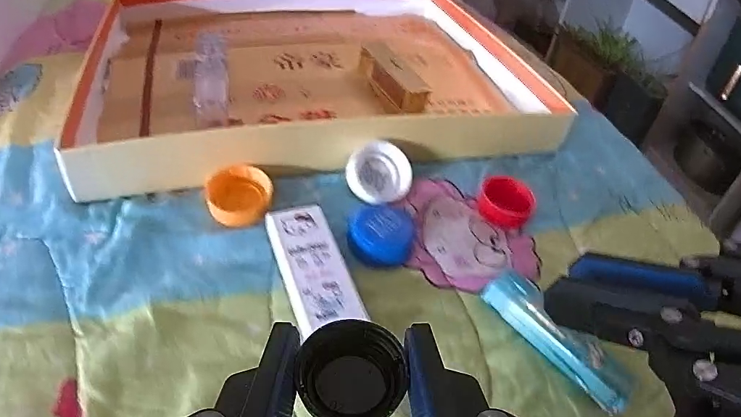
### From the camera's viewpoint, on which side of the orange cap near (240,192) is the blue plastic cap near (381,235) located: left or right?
right

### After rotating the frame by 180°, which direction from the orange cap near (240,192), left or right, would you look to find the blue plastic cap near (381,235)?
left

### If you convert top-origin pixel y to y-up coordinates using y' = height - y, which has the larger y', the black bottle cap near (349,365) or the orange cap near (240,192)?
the orange cap

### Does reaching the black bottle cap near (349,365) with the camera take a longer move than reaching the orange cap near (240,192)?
no

